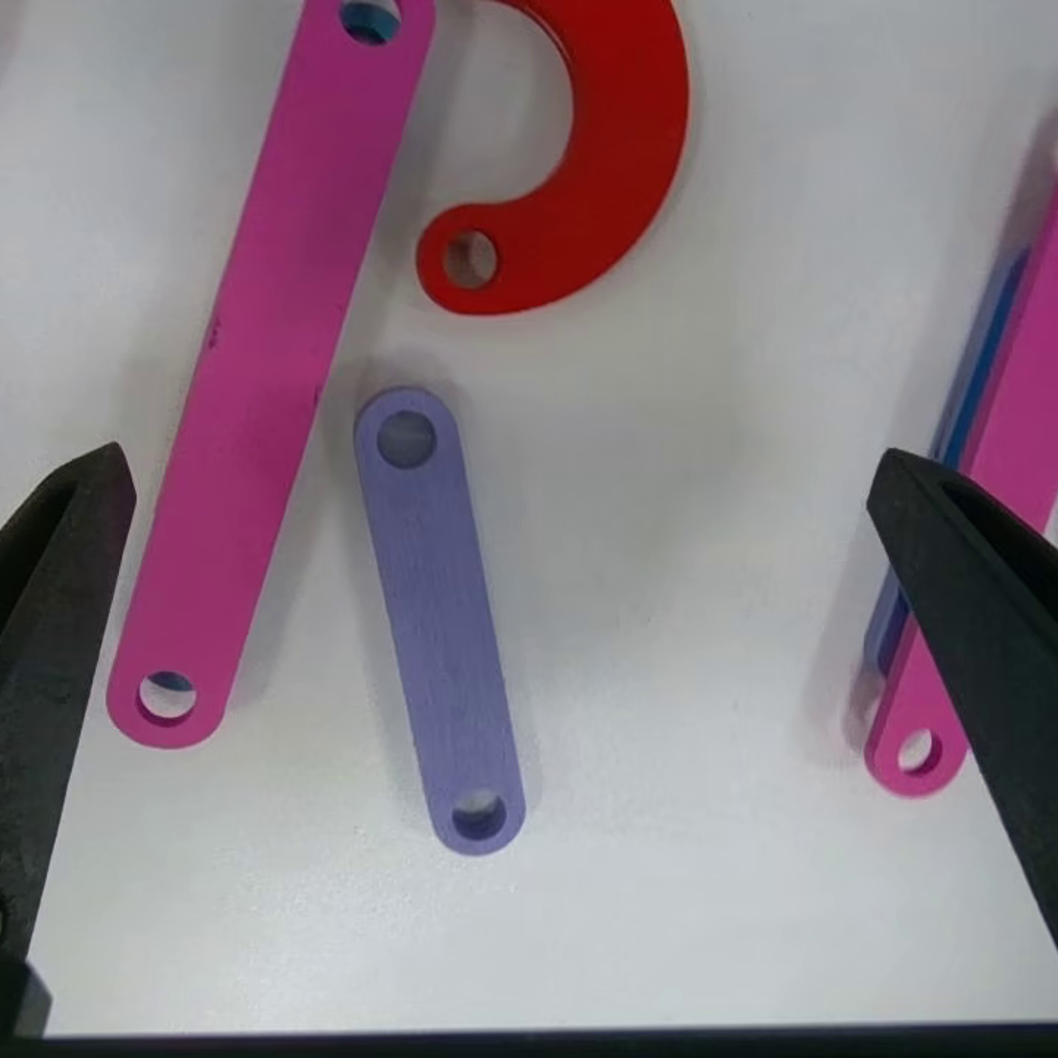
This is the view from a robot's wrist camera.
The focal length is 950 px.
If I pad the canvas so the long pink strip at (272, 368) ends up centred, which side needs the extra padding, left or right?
Left.
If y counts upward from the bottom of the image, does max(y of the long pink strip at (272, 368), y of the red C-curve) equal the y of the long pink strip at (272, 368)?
No.
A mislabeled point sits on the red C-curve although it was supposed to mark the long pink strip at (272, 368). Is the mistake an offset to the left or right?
Right.
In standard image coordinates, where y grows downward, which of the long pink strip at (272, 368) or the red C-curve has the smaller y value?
The red C-curve.
